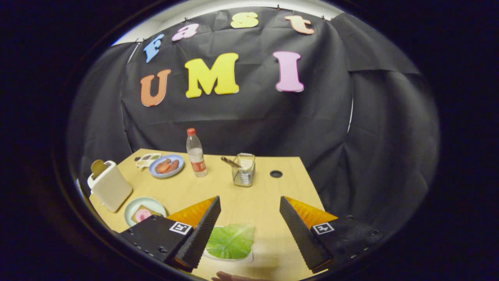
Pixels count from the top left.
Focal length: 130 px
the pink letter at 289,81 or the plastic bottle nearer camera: The plastic bottle.
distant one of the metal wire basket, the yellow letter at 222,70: The yellow letter.
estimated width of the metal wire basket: 8.2 cm.
